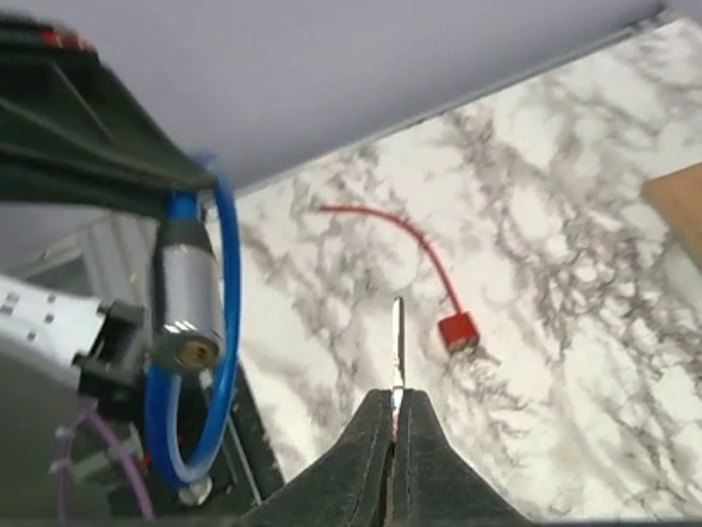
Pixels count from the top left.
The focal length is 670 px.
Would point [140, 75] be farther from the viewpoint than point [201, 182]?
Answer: Yes.
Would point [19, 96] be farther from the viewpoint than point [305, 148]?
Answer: No.
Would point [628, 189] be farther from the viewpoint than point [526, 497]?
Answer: Yes.
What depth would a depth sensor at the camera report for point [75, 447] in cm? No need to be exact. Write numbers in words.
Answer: Sixty-seven centimetres.
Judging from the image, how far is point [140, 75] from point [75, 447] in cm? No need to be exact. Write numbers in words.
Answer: Thirty-eight centimetres.
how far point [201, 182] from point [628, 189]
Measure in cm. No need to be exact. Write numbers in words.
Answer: Fifty-eight centimetres.
